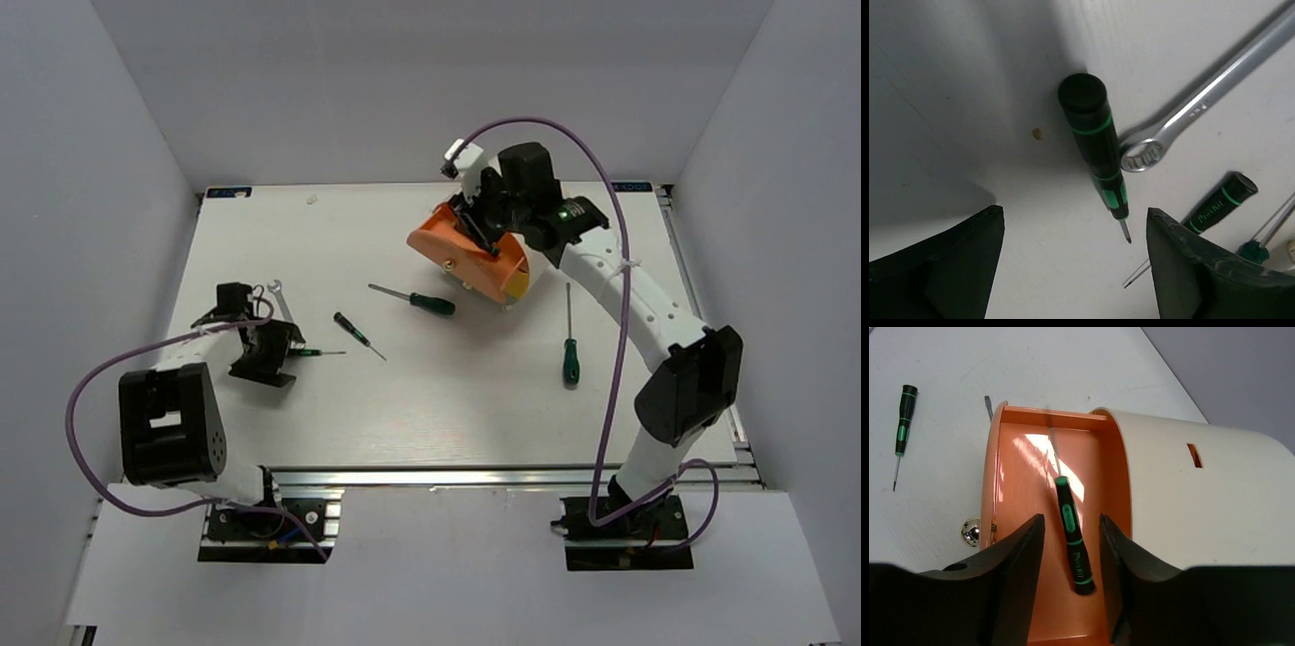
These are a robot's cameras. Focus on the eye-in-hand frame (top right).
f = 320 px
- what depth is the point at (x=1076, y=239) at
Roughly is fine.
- 8 inches, roughly.
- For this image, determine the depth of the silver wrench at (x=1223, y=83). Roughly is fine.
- It's about 6 inches away.
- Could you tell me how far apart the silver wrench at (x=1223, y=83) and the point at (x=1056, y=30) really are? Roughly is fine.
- My estimate is 3 inches.
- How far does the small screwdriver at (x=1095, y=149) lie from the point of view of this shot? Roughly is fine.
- Roughly 5 inches from the viewpoint.
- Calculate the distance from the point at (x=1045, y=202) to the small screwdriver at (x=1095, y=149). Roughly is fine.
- They're about 2 inches apart.
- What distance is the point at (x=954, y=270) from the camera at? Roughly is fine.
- About 4 inches.
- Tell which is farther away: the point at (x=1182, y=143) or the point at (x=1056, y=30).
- The point at (x=1182, y=143).
